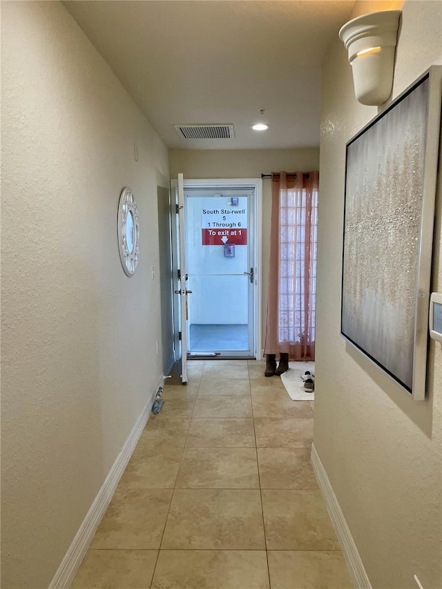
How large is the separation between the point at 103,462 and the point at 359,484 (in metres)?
1.31

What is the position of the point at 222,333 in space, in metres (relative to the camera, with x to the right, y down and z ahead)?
(0.01, 0.50, 4.89)

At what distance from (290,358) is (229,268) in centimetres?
129

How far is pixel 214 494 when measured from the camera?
7.23 ft

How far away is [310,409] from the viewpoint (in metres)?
3.30

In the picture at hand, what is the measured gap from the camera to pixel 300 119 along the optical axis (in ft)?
10.4

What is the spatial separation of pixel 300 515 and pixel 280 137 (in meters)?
3.24

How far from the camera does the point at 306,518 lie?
2002 millimetres

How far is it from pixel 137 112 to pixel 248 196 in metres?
1.96

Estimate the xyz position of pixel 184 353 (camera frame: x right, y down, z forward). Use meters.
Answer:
(-0.36, 0.58, 3.78)

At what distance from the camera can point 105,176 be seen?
2.15 metres

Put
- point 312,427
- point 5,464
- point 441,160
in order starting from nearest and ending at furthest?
point 441,160 → point 5,464 → point 312,427

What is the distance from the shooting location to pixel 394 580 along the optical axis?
1.21 meters

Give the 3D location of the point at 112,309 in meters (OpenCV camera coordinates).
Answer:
(-0.63, 0.09, 2.26)

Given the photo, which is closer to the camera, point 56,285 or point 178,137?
point 56,285

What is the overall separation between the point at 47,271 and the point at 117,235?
89 cm

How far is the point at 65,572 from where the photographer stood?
1565mm

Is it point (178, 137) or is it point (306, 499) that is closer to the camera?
point (306, 499)

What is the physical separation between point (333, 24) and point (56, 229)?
1.54 meters

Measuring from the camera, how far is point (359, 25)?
122 centimetres

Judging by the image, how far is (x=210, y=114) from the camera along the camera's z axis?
9.89ft

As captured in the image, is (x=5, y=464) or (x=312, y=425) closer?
(x=5, y=464)

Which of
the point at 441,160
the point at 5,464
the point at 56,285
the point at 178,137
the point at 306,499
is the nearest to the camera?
the point at 441,160
